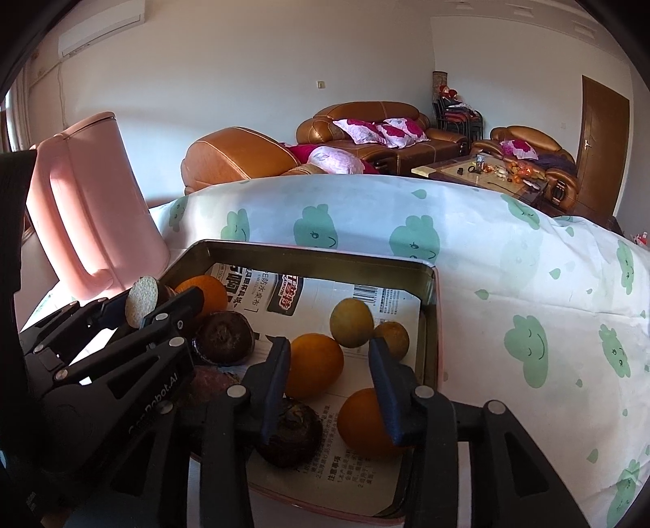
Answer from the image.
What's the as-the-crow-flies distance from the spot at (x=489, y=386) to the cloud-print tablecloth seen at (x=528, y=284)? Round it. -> 11 cm
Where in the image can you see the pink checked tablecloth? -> not found
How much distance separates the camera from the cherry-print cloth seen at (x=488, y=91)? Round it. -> no cherry-print cloth in this image
